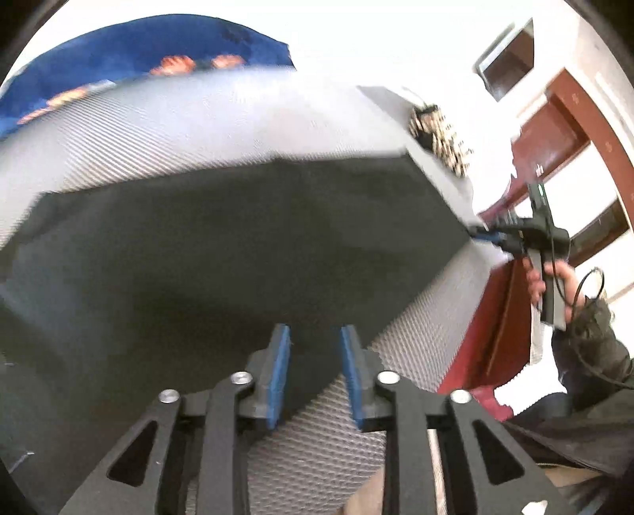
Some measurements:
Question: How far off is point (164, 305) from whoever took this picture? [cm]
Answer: Roughly 12.4 centimetres from the viewpoint.

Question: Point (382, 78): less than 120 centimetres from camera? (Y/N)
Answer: Y.

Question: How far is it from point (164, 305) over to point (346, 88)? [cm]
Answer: roughly 58.3 centimetres

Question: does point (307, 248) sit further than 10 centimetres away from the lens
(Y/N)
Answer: Y.

